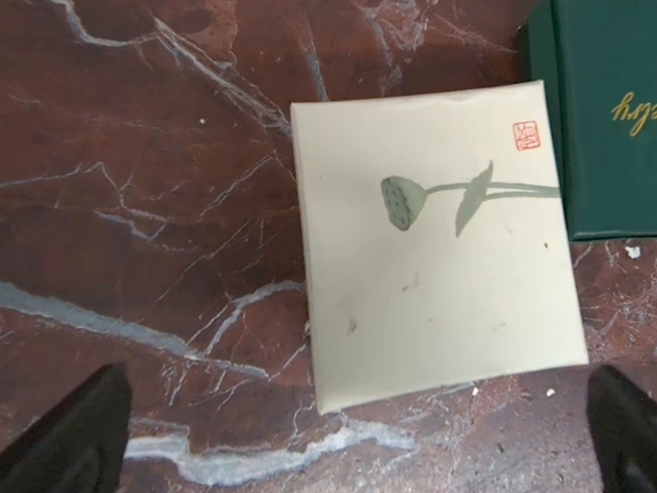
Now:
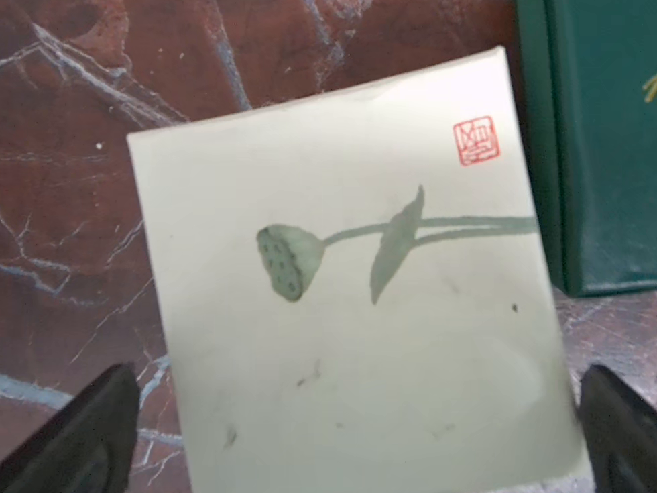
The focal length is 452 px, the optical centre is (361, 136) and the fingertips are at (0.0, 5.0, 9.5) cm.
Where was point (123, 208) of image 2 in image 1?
[218, 173]
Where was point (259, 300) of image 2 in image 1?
[379, 228]
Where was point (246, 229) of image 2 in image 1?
[374, 177]
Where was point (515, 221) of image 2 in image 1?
[548, 189]
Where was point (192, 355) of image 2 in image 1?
[328, 264]
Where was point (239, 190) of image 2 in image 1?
[371, 150]
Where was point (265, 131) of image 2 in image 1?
[391, 112]
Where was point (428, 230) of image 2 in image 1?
[494, 189]
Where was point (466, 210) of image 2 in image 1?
[518, 179]
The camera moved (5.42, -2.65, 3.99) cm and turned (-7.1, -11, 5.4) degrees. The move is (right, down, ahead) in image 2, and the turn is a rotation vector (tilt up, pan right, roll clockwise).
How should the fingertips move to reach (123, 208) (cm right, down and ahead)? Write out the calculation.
Match in image 1: (218, 173)
Lens distortion: small
Without the rotation = (218, 173) rotated by (7.1, 11, -5.4) degrees = (311, 125)
Shift in x = 311 - 123 = 188 px
Pixels from centre = 311 - 361 = -50 px
Depth = (focal length × move right - pixels from centre × move ahead) / shift = (452 × 5.42 - (-50) × 3.99) / 188 = (2449.84 - (-199.5)) / 188 = 2649.34 / 188 = 14.1 cm
Right of the camera = (x - centre x) × depth / focal length = (123 - 361) × 14.1 / 452 = -7.4 cm
Down from the camera = (y - centre y) × depth / focal length = (208 - 136) × 14.1 / 452 = 2.2 cm
Offset = (right, down, depth) - fingertips = (-7.4, 2.2, 14.1) - (0.0, 5.0, 9.5) = (-7.4, -2.8, 4.6) cm
Between the fingers? no
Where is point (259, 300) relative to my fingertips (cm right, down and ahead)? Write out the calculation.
Match in image 1: (379, 228)
Lens distortion: small
Without the rotation = (379, 228) rotated by (7.1, 11, -5.4) degrees = (473, 166)
Shift in x = 473 - 259 = 214 px
Pixels from centre = 473 - 361 = 112 px
Depth = (focal length × move right - pixels from centre × move ahead) / shift = (452 × 5.42 - 112 × 3.99) / 214 = (2449.84 - 446.88) / 214 = 2002.96 / 214 = 9.4 cm
Right of the camera ≈ -2.1 cm
Down from the camera ≈ 3.2 cm
Offset = (right, down, depth) - fingertips = (-2.1, 3.2, 9.4) - (0.0, 5.0, 9.5) = (-2.1, -1.8, -0.1) cm
Between the fingers? maybe
